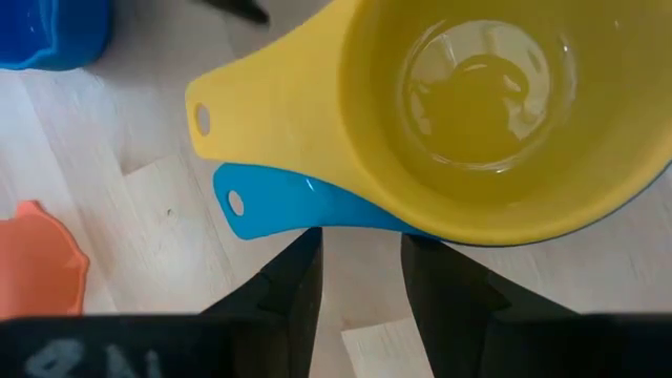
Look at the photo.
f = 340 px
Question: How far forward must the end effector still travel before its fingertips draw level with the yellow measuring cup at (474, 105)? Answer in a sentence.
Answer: For the fingertips to be even with the yellow measuring cup at (474, 105), the arm must advance 0.015 m.

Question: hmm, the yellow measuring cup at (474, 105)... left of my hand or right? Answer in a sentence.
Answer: Compared with the jaws, the yellow measuring cup at (474, 105) is off to the right.

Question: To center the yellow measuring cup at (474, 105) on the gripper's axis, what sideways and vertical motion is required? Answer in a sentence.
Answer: The alignment correction needed for the yellow measuring cup at (474, 105) in the gripper's frame is 0.034 m right and 0.043 m up.

